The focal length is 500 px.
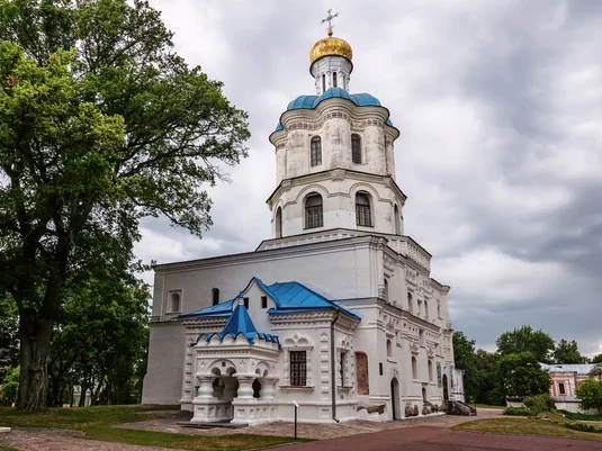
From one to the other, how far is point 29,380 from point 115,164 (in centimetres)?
934

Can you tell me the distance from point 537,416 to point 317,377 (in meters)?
12.2

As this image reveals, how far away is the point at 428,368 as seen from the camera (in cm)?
3012

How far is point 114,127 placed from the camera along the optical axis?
18.0 m

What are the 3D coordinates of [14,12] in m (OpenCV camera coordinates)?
(-11.10, -8.23, 19.24)

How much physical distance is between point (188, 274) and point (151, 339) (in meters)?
4.24

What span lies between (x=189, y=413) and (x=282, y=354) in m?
5.51

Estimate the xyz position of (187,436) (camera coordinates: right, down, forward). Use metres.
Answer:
(-3.32, 6.17, 14.59)

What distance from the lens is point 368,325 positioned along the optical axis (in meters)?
23.2

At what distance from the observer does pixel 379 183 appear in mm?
29159

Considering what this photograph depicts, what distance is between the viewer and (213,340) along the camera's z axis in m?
19.7

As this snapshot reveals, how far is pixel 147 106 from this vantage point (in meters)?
21.6

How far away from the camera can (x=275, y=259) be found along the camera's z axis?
2686cm

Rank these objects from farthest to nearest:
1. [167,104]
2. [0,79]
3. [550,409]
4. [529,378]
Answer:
1. [529,378]
2. [550,409]
3. [167,104]
4. [0,79]

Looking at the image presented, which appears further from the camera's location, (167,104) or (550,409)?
(550,409)

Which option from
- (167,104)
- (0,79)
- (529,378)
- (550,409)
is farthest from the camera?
(529,378)

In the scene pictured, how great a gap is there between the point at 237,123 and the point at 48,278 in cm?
1111

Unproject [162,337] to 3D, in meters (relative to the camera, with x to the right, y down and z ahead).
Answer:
(-7.96, 6.47, 28.74)

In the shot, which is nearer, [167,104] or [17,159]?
[17,159]

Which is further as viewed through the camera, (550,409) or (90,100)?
(550,409)

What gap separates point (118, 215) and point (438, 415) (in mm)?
20077

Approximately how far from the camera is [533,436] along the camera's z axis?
52.2 ft

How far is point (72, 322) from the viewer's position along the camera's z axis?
3260 centimetres
